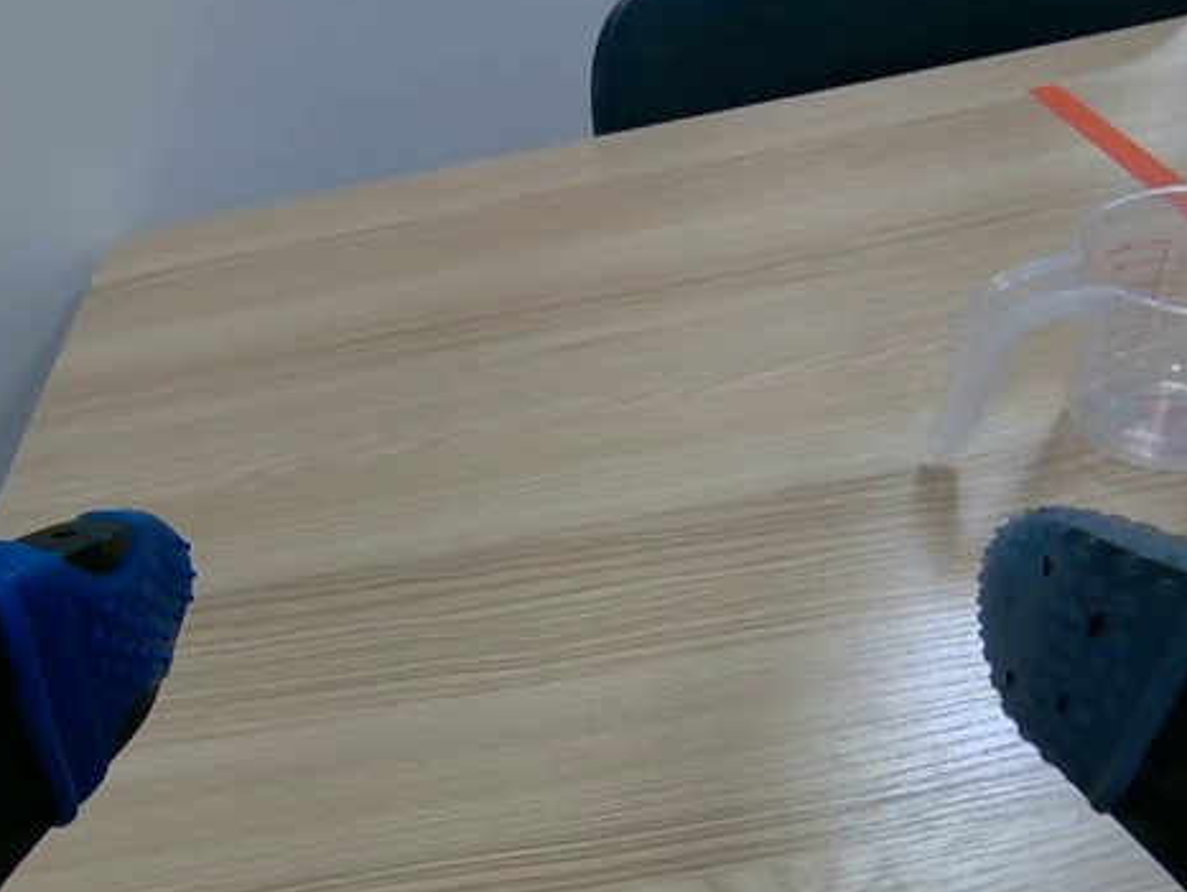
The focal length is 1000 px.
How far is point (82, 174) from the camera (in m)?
0.681
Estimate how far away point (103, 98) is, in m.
0.679
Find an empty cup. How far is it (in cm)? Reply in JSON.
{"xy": [1175, 330], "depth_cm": 35.0}
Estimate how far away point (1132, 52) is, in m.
0.674
